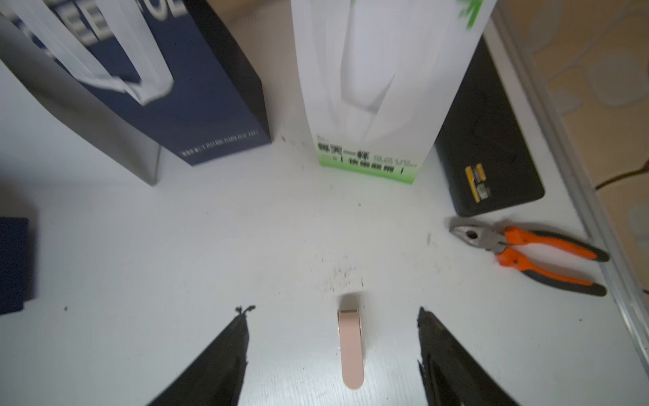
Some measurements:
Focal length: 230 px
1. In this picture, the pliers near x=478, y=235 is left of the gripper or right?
Right
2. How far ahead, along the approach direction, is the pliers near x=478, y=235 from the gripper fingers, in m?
0.15 meters
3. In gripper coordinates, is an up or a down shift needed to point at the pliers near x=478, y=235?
Down
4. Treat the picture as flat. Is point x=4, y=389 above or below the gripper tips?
Below
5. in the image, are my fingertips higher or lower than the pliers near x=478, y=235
Lower
